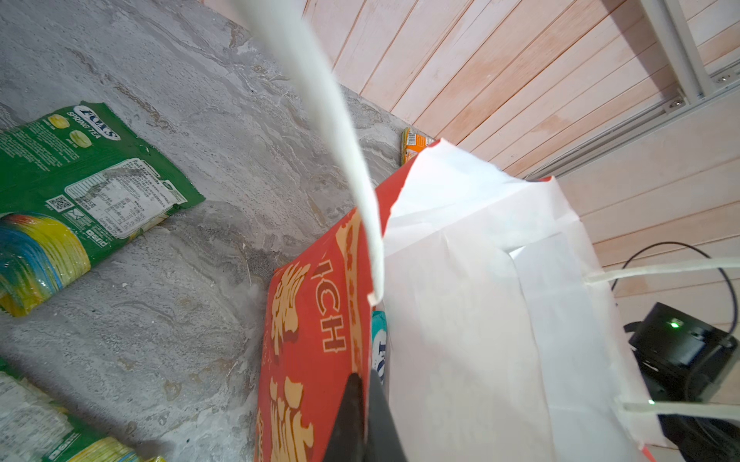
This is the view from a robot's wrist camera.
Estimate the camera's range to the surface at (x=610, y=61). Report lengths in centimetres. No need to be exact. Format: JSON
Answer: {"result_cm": 49}
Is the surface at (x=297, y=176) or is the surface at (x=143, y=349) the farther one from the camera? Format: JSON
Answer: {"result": "surface at (x=297, y=176)"}
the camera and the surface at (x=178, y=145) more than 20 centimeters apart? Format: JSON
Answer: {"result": true}
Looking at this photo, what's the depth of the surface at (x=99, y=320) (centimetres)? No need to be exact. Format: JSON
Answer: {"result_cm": 23}
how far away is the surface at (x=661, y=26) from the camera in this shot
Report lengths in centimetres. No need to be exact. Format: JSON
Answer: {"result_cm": 39}
